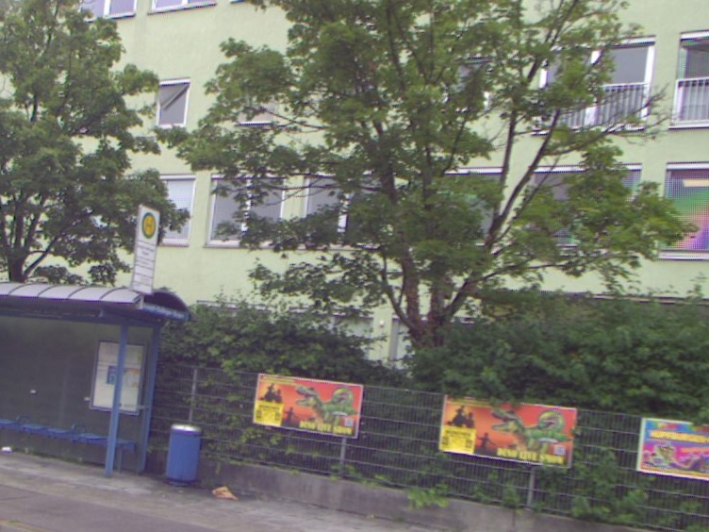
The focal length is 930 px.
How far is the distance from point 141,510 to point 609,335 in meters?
5.95

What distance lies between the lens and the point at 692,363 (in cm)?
1168

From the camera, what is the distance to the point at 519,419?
11966mm

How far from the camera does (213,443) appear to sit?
46.3ft

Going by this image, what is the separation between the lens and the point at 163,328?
583 inches

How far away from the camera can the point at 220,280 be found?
25276mm

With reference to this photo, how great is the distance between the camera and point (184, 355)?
14.1m

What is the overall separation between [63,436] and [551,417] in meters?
7.15

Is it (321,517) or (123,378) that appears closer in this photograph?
(321,517)

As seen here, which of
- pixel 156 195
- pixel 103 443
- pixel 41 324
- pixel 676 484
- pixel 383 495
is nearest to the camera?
pixel 676 484

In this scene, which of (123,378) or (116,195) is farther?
(116,195)

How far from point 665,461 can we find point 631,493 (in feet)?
1.66

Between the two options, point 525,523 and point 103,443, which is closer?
point 525,523

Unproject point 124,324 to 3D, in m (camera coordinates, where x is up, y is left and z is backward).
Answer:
(-0.76, 3.26, -12.96)

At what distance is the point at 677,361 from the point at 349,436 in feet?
13.3

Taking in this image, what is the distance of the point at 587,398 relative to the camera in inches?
467

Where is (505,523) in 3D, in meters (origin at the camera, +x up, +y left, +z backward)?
(-3.07, -1.84, -11.73)

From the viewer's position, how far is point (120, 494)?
11676mm

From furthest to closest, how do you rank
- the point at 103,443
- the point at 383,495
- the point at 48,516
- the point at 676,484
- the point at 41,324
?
the point at 41,324 → the point at 103,443 → the point at 383,495 → the point at 676,484 → the point at 48,516

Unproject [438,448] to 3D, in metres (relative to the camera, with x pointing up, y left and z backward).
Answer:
(-2.36, -1.11, -12.72)

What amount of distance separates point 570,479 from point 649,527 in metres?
1.01

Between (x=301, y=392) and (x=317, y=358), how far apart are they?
662mm

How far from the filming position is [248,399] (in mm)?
13569
